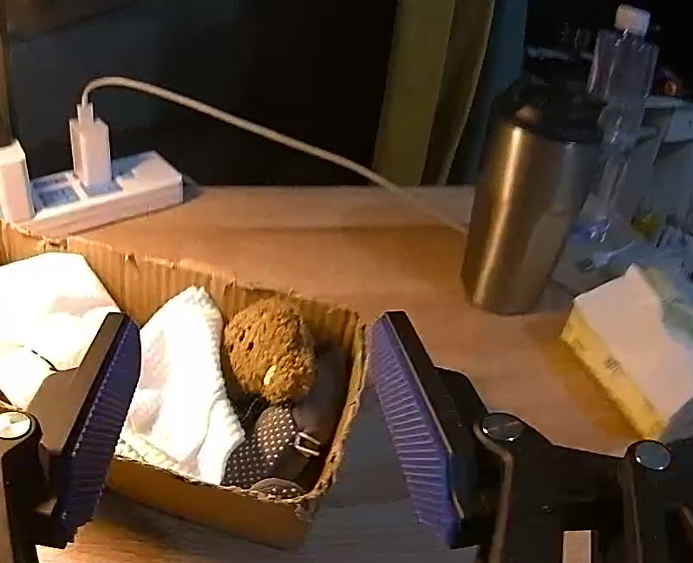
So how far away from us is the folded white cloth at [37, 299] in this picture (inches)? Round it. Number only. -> 11
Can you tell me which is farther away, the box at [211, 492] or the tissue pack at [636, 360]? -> tissue pack
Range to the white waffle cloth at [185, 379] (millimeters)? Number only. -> 264
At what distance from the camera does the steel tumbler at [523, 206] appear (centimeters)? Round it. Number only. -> 36
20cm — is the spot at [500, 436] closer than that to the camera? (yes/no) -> Yes
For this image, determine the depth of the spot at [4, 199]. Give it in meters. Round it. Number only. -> 0.37
